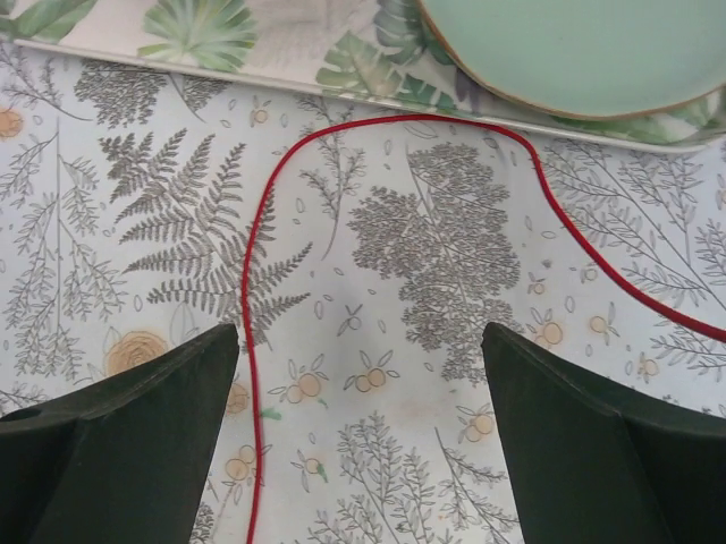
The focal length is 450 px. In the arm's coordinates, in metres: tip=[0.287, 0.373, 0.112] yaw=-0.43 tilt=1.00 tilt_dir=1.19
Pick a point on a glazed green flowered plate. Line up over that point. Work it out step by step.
Glazed green flowered plate: at (583, 59)
Spot straight below the gripper: (375, 334)
Offset right in the picture ≈ 0.110 m
Offset up in the picture ≈ 0.142 m
Picture right, in the arm's axes = (cos(yaw), sin(yaw)) = (cos(-0.43), sin(-0.43)) = (0.909, -0.417)
Picture up, in the arm's axes = (-sin(yaw), cos(yaw)) = (0.417, 0.909)
Move = offset right · picture right + offset up · picture up = 0.110 · (0.909, -0.417) + 0.142 · (0.417, 0.909) = (0.159, 0.083) m
Target = tip + move = (0.287, 0.373) + (0.159, 0.083) = (0.446, 0.456) m
Distance to move = √(0.159² + 0.083²) = 0.179 m
Lined up already (within 0.02 m)? 0.179 ≥ 0.02, so no
